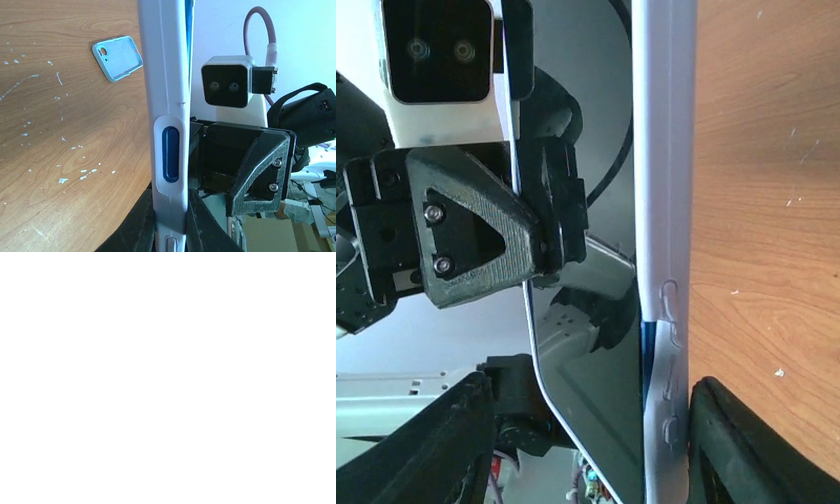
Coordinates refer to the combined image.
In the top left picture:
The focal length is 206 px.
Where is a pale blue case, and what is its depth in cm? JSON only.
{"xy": [116, 56], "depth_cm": 42.8}
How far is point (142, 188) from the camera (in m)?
0.395
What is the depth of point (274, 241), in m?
2.739
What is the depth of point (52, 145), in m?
0.259
